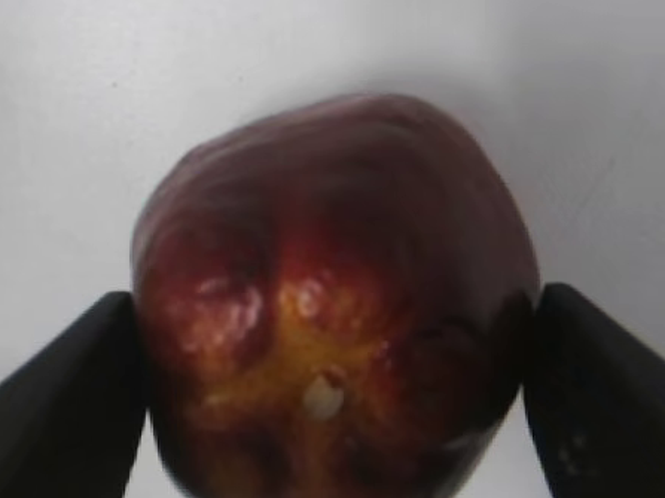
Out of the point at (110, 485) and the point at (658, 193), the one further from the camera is the point at (658, 193).
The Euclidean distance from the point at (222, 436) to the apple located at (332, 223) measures 1.2 inches.
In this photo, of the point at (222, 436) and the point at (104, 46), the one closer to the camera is the point at (222, 436).
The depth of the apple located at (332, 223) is 3.8 inches.
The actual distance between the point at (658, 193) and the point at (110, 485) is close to 4.9 inches.
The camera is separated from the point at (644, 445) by 3.3 inches.
